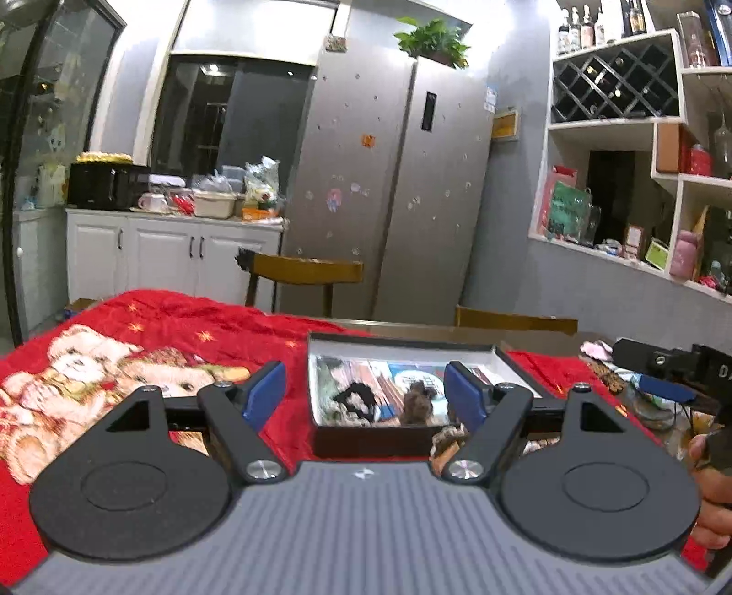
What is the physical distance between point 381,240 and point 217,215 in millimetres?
950

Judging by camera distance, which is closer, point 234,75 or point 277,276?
point 277,276

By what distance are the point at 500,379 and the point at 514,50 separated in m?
1.919

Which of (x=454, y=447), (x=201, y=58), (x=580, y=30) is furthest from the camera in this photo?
(x=201, y=58)

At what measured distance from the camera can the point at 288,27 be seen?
183.0cm

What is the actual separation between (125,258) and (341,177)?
1.314 m

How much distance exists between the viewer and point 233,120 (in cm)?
198.9

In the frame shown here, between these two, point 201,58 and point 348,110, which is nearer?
point 348,110

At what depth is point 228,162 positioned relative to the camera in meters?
2.046

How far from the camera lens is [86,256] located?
1.525m

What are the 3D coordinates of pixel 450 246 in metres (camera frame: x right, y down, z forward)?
(0.428, -0.212, 1.697)

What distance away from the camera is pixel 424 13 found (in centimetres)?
195.2

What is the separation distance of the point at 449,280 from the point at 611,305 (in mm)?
887

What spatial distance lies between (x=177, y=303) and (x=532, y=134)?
1.626 metres

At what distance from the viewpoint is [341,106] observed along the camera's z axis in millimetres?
1372

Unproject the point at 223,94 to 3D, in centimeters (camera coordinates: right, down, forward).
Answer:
(-97.9, -132.6, 193.6)

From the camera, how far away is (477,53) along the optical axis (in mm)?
1830

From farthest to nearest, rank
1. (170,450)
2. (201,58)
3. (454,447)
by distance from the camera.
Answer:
(201,58) → (454,447) → (170,450)

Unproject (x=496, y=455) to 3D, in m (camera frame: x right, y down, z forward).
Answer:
(0.028, 0.036, 0.063)

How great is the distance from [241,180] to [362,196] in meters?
0.915

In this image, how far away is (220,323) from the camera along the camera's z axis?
0.547m

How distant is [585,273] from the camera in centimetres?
110.3

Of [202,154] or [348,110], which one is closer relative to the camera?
[348,110]
